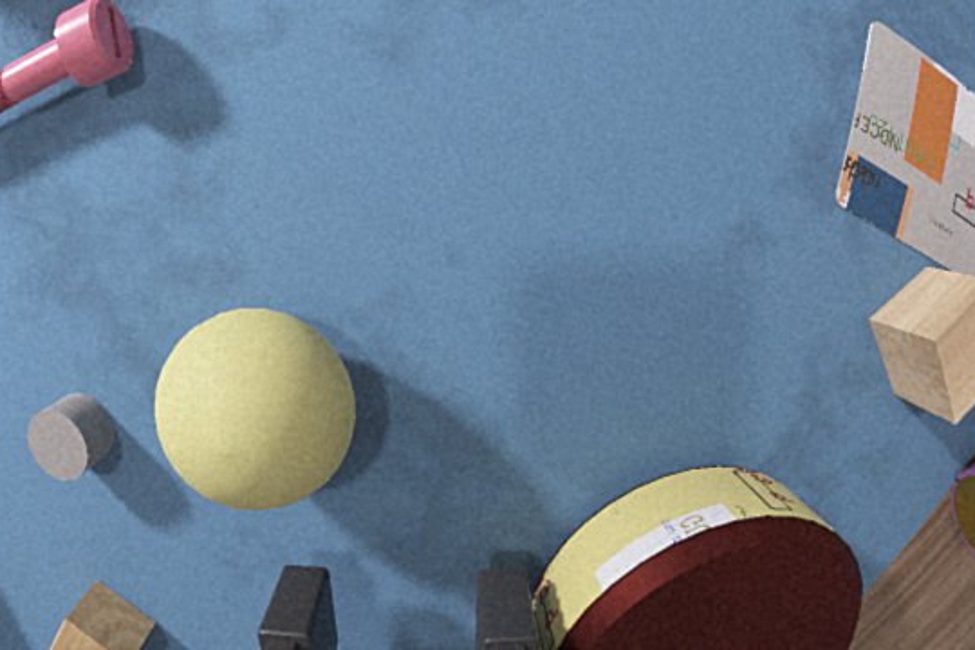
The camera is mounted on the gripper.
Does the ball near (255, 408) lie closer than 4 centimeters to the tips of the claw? Nope.
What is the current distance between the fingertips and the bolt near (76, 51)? Estimated at 14.3 centimeters.
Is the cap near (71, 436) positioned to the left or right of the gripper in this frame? Left, judging by the image.
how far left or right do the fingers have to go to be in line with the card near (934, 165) 14.4 centimeters right or so.
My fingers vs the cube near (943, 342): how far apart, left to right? Roughly 12.6 centimeters right for the cube near (943, 342).
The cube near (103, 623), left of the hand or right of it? Left for the cube near (103, 623).
